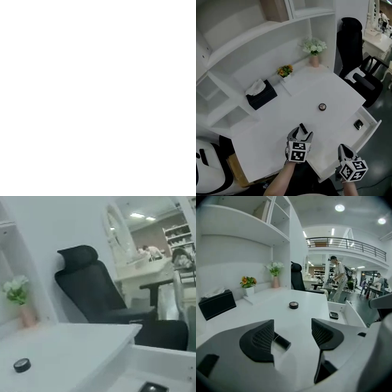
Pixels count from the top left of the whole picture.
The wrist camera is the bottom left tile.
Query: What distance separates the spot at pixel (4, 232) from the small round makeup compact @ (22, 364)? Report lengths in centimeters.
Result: Close to 61.3 centimeters.
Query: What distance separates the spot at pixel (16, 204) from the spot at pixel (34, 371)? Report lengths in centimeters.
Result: Close to 105.4 centimeters.
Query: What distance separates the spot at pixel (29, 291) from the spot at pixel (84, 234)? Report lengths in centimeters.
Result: Close to 90.0 centimeters.
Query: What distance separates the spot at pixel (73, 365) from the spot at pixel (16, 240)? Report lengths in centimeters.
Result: Close to 60.8 centimeters.
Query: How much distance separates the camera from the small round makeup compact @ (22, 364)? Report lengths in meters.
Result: The camera is 0.300 meters from the small round makeup compact @ (22, 364).
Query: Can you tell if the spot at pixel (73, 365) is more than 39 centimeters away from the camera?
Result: no
